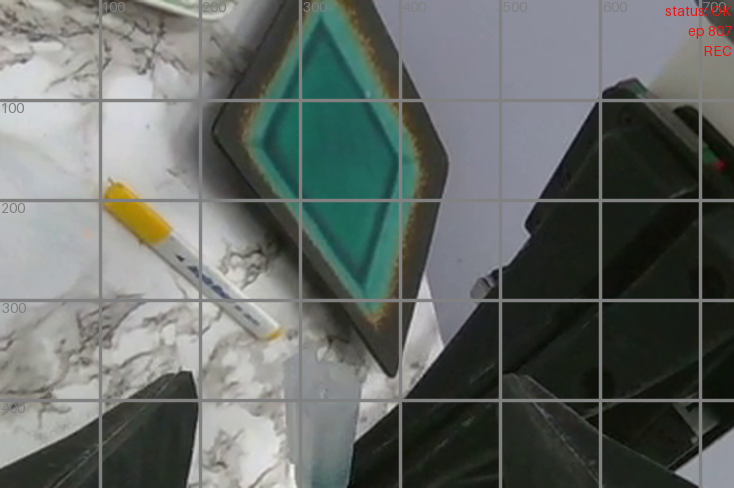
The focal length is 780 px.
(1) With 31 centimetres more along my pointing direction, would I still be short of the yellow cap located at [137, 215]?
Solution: no
